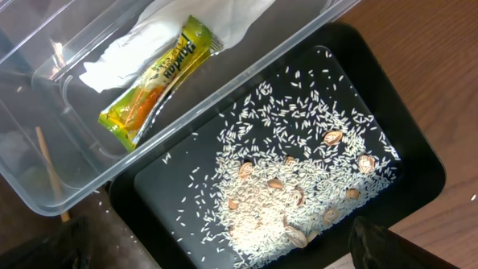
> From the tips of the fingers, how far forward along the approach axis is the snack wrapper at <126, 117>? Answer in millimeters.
166mm
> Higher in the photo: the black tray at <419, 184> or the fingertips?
the black tray at <419, 184>
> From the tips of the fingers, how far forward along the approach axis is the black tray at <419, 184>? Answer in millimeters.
148mm
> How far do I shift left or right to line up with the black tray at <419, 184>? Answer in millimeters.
right by 201mm
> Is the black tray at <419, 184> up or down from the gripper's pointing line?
down
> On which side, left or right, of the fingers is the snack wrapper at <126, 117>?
left
